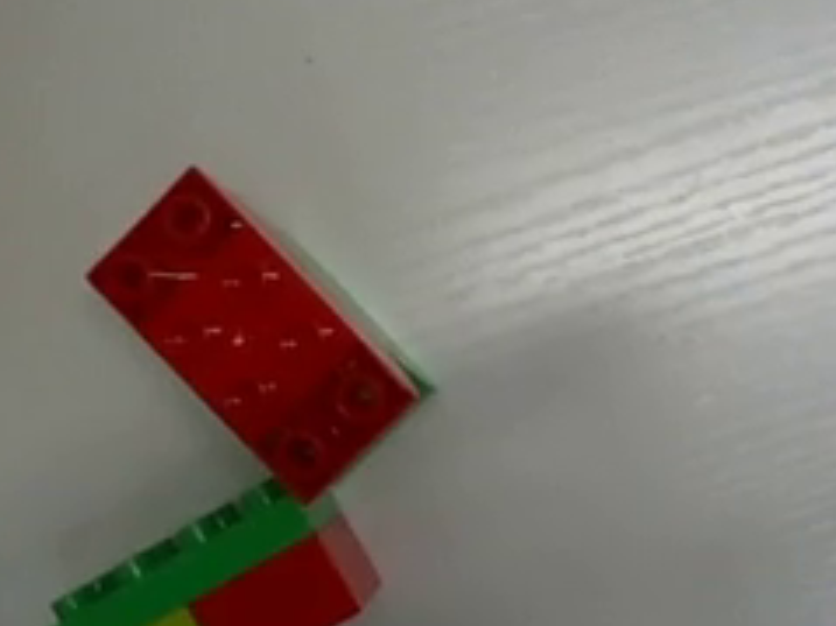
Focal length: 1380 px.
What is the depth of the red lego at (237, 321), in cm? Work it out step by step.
Actual size ≈ 6.2 cm
Edges: (140, 224), (365, 449)
Size in pixels = sqrt((365 - 140)^2 + (449 - 224)^2) = 318 px
Distance = focal length * actual size / size in pixels = 1380 * 6.2 / 318 = 26.9 cm
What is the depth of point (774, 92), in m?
0.29
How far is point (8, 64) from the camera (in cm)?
30.3
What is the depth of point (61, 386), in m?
0.31
